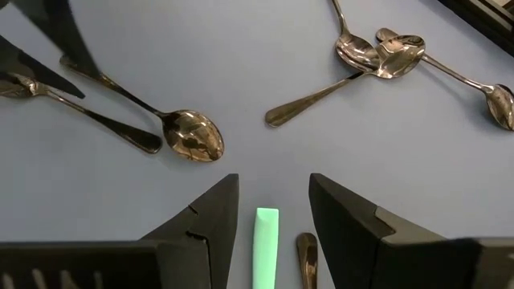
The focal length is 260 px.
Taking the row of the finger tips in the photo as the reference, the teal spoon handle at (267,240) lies below it.
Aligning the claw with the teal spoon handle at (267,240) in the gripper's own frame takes 0.2 cm to the left and 9.1 cm down.
